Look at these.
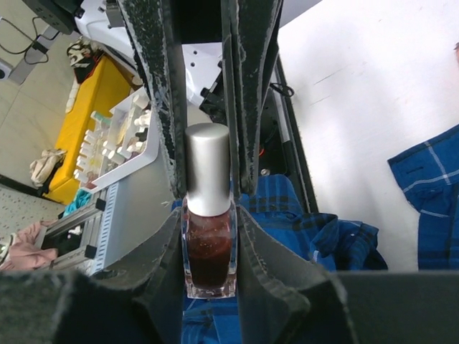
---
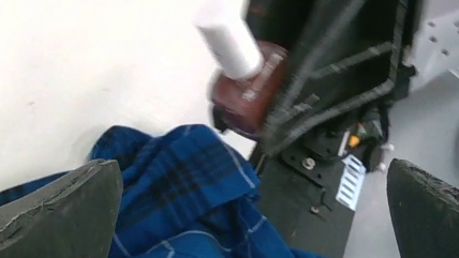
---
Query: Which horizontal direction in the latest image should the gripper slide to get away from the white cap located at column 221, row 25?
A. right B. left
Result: A. right
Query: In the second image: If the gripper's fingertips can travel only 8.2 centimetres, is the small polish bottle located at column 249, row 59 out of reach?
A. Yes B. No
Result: B. No
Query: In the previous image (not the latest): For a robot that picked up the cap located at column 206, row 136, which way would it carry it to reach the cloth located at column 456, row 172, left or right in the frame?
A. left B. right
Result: B. right
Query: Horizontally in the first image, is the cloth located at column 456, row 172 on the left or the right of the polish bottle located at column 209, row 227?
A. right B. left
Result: A. right
